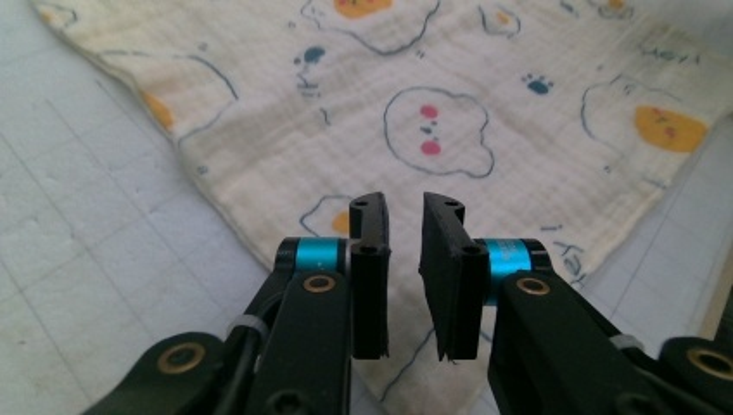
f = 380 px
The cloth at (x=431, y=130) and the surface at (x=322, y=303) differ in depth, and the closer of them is the surface at (x=322, y=303).
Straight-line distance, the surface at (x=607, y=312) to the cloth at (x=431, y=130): 10.2 centimeters.
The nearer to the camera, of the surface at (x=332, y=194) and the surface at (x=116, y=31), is the surface at (x=332, y=194).
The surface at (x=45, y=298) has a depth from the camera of 11.5 centimeters.
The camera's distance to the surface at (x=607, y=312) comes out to 13.9 centimeters.
